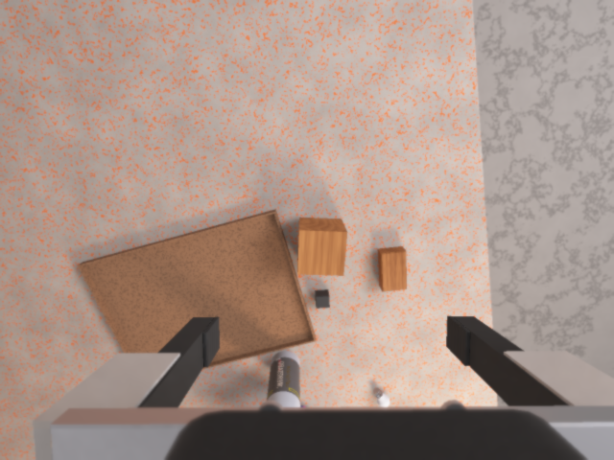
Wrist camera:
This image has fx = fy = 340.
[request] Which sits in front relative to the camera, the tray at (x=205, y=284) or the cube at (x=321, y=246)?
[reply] The cube is nearer the lens.
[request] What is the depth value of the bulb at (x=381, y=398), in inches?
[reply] Maybe 21.4 in.
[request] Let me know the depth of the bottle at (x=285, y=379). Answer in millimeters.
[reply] Looks like 472 mm.
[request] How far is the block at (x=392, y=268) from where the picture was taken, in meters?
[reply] Around 0.469 m.
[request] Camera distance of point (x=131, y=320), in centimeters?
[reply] Estimated at 50.4 cm.
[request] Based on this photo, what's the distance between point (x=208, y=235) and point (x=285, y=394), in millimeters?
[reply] 238 mm
